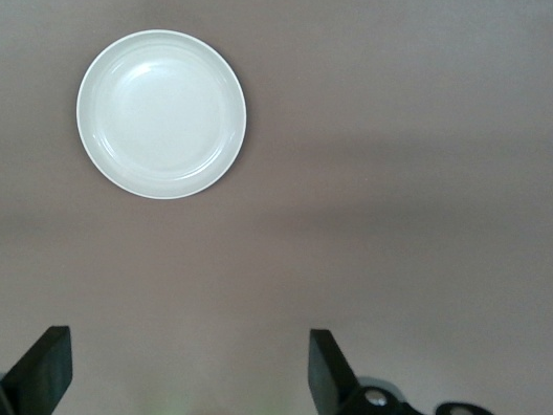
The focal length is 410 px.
Q1. I need the width of the plate at x=160, y=109.
A1. 7.8 in

Q2. In this picture, how far from the camera is the plate at x=160, y=109?
A2. 19.4 in

